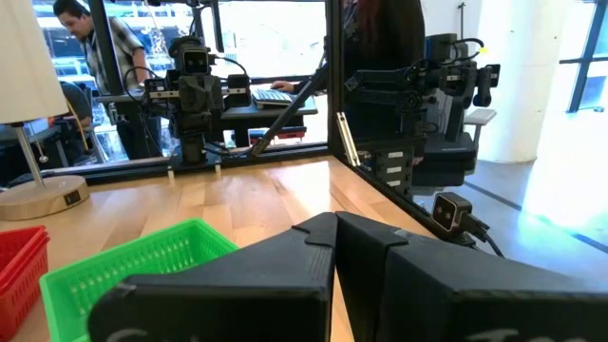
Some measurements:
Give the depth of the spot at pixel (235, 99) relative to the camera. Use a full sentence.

In camera coordinates, the spot at pixel (235, 99) has a depth of 23.9 inches.

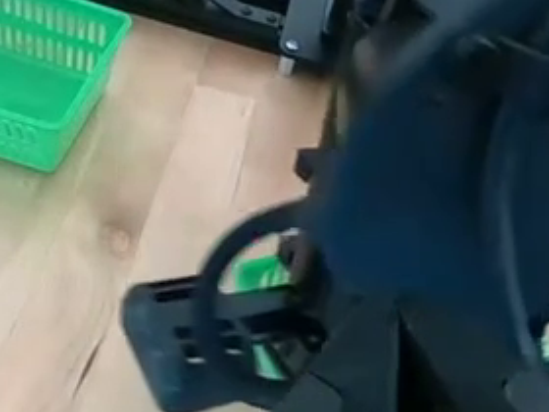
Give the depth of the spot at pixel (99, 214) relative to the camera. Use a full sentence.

In camera coordinates, the spot at pixel (99, 214) has a depth of 15.7 inches.

